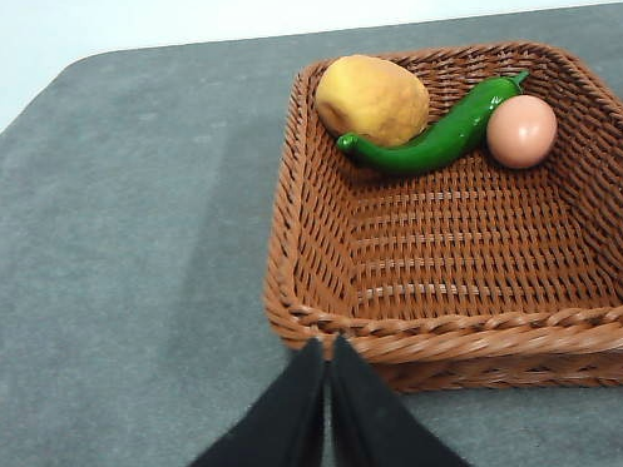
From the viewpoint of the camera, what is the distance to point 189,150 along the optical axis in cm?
46.7

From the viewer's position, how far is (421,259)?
1.024ft

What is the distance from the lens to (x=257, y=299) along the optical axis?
314mm

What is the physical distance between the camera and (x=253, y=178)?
1.381 feet

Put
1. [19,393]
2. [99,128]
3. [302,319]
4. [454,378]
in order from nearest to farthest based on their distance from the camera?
[302,319] → [454,378] → [19,393] → [99,128]

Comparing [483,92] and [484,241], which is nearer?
[484,241]

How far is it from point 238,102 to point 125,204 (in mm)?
183

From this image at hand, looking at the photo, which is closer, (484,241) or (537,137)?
(484,241)

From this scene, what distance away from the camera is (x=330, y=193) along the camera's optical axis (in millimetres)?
327

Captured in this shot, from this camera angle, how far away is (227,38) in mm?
693

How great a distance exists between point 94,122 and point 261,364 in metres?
0.357

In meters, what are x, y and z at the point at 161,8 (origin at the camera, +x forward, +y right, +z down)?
(0.668, -0.176, -0.265)

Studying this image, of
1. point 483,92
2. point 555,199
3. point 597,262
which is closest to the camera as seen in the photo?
point 597,262

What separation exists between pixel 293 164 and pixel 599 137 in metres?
0.177

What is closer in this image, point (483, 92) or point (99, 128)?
point (483, 92)

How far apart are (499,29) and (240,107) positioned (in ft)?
1.066

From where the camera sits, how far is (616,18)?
0.640 m

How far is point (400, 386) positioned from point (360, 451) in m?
0.163

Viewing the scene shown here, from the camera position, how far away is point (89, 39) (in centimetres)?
68.5

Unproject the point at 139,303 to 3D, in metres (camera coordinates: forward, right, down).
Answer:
(0.320, -0.095, 0.039)

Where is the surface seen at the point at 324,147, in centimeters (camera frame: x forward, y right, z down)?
(35.4, 0.8, -5.4)

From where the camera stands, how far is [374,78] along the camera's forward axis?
1.143ft

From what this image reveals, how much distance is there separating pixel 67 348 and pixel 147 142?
235 millimetres
